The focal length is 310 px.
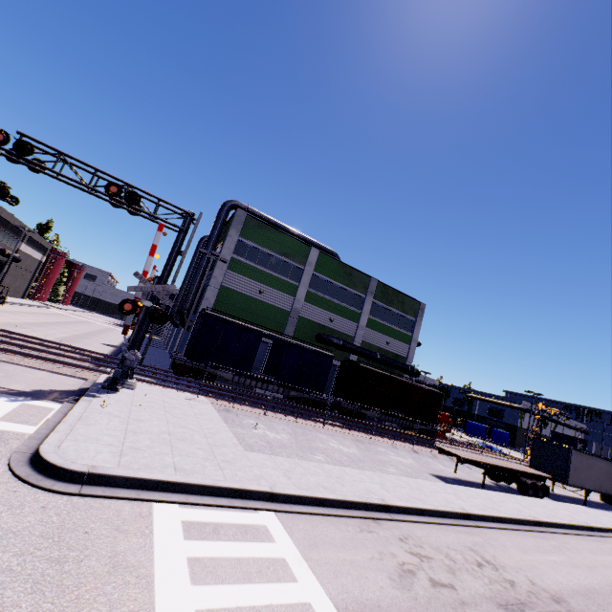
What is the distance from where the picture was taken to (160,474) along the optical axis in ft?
22.8

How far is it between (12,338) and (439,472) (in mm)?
26363

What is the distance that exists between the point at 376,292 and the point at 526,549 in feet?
86.3

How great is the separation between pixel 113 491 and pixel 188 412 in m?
7.13

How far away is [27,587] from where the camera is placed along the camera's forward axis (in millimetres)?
3762

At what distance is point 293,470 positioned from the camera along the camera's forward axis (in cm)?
996

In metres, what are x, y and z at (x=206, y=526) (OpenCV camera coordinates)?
(-1.98, 4.38, 6.08)

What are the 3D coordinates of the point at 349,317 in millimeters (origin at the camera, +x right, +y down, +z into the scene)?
(4670, 1283, 32844)

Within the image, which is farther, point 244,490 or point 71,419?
point 71,419

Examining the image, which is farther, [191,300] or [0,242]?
[0,242]

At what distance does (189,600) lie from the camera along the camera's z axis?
430 centimetres

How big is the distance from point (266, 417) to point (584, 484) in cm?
2552

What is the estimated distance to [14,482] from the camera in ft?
18.4

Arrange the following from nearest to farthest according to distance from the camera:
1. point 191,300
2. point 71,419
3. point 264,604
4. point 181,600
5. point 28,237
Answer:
point 181,600 → point 264,604 → point 71,419 → point 191,300 → point 28,237

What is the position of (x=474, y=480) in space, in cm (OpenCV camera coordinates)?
(1120, 1158, 2031)

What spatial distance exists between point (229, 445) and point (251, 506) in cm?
355

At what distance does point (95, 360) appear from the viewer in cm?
1705

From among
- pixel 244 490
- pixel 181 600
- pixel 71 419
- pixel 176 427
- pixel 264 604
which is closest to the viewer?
pixel 181 600

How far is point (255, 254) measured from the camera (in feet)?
93.5

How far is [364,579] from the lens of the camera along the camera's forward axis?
598 cm

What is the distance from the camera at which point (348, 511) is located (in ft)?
28.5

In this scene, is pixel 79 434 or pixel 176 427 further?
pixel 176 427

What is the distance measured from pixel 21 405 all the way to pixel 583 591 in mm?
16845
